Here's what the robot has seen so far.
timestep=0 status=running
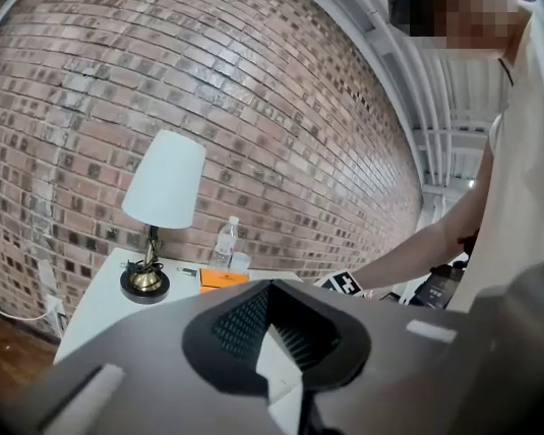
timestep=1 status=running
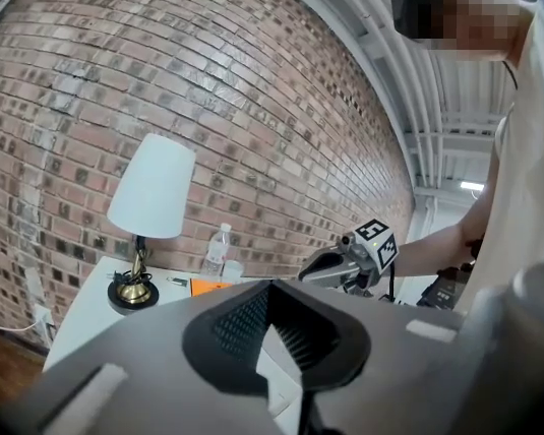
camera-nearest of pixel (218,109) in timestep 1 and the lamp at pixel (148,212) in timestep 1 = the lamp at pixel (148,212) in timestep 1
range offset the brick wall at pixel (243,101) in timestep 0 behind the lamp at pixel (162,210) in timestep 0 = 8.7 in
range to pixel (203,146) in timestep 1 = 17.2 in
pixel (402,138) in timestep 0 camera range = 48.0 in
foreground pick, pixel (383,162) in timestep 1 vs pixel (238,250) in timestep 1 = pixel (238,250) in timestep 1
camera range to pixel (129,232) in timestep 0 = 15.4 in
